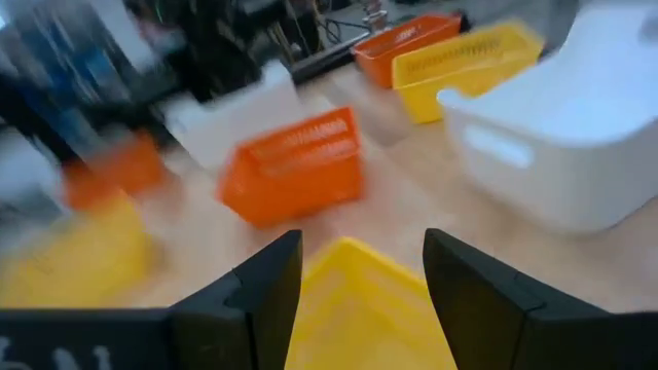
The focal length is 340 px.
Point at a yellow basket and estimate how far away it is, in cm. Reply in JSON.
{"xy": [476, 56], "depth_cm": 46.1}
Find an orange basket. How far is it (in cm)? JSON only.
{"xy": [293, 174], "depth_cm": 31.3}
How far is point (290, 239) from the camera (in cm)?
9.6
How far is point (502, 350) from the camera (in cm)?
6.5
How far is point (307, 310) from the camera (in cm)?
21.0
